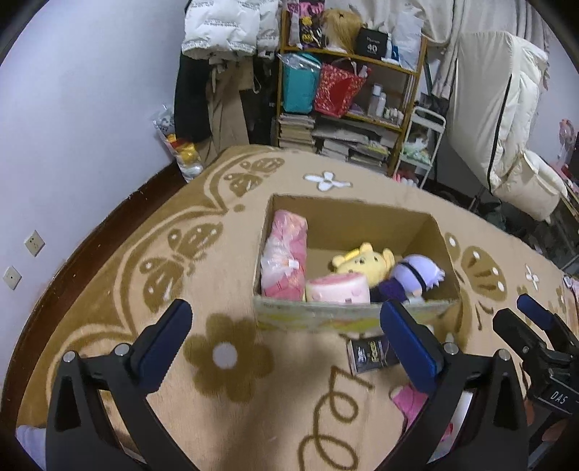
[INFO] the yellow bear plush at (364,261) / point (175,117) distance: 109.6 centimetres.
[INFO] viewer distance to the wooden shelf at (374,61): 74.8 centimetres.
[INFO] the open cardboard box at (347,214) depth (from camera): 30.0 centimetres.
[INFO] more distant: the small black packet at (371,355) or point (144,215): Point (144,215).
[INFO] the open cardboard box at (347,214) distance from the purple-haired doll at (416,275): 12.6 centimetres.
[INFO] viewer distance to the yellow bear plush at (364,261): 30.5 centimetres.
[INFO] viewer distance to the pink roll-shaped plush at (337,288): 24.6 centimetres.
